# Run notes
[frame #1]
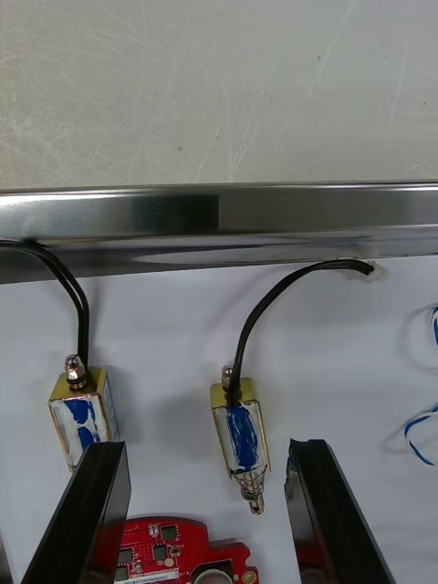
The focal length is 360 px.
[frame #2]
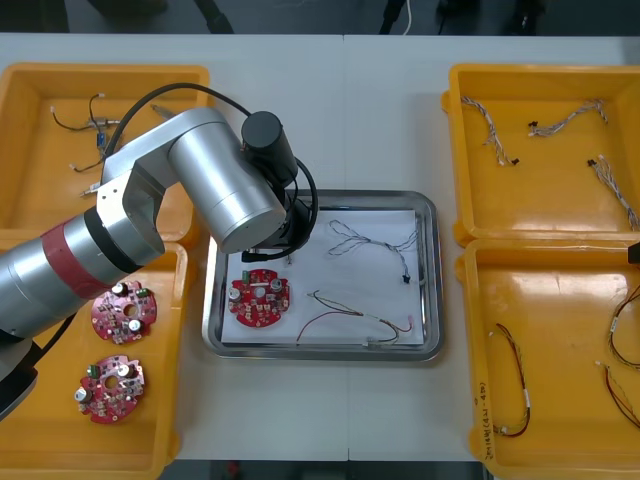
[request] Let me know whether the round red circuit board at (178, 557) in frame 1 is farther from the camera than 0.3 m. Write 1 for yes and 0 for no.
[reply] 0
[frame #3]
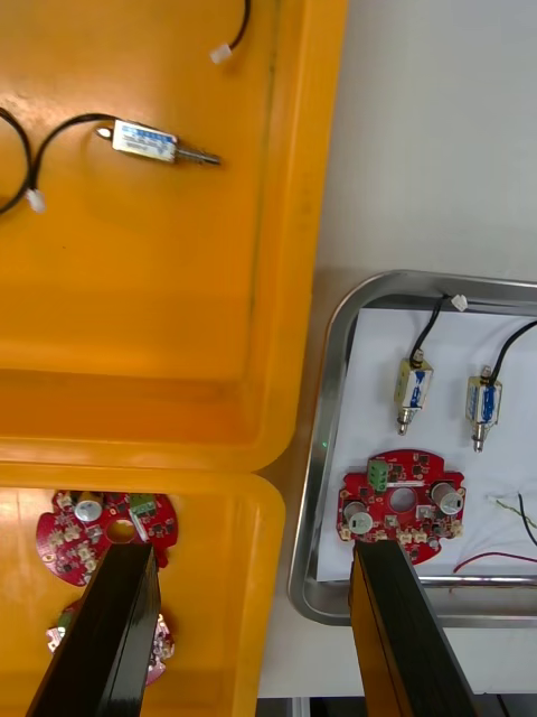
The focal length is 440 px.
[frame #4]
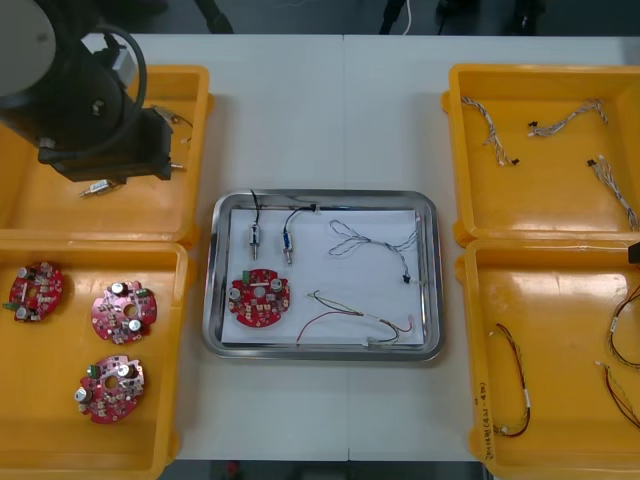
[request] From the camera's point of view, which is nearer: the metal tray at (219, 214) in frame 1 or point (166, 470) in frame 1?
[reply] The metal tray at (219, 214) in frame 1, by the look of it.
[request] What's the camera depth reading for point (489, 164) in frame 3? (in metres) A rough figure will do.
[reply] 0.24 m from the camera.
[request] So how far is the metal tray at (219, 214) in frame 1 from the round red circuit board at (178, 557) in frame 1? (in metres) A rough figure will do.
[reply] ~0.14 m
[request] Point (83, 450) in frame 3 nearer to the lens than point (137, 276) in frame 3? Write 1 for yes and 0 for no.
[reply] 1
